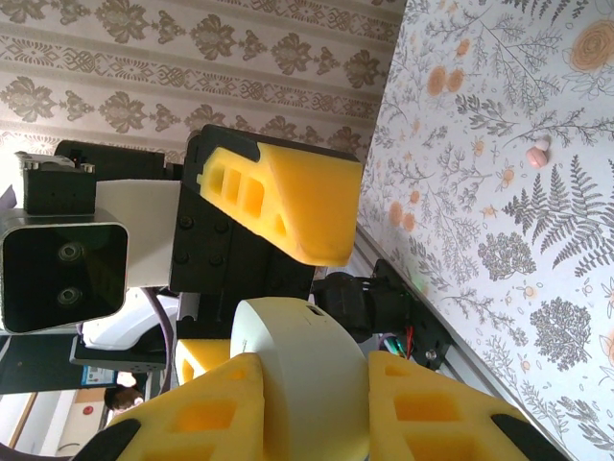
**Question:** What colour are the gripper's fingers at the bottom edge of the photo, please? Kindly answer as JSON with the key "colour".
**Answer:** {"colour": "yellow"}

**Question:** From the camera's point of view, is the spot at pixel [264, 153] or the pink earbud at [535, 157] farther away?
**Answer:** The pink earbud at [535, 157]

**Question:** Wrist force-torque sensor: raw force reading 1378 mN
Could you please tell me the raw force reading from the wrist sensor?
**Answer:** The wrist sensor's raw force reading is 1378 mN.

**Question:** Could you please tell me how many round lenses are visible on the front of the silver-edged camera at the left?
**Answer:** There are two round lenses visible on the front of that camera.

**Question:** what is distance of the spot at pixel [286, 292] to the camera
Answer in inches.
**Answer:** Around 7.1 inches

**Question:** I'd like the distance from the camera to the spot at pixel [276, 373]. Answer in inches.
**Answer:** Around 3.2 inches

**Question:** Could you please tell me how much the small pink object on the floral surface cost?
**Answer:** Sorry, I can't tell from a photo.

